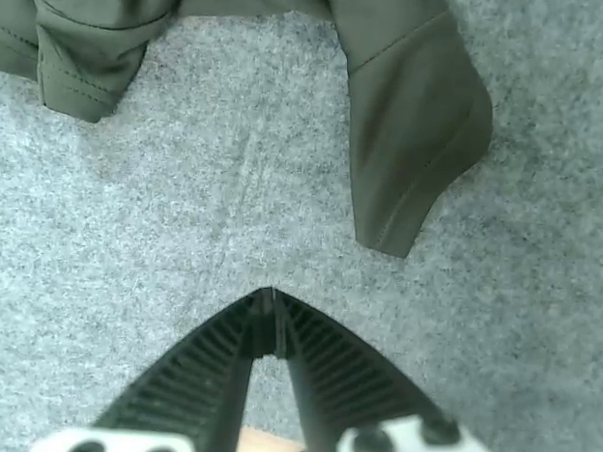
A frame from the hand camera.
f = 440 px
Need the farther of point (413,262) and the olive shirt seen at (408,139) from the camera.
[A] point (413,262)
[B] the olive shirt seen at (408,139)
[A]
With point (166,367) as zero, what's the depth of point (93,44)?
[A] 10 cm
[B] 4 cm
[C] 21 cm
[D] 2 cm
[A]
How much farther from the viewer is point (263,110) than point (367,385)?
[A] 13 cm
[B] 7 cm
[C] 4 cm
[D] 2 cm
[A]
Please report the distance between the lens and point (20,311).
[A] 24 cm
[B] 35 cm
[A]
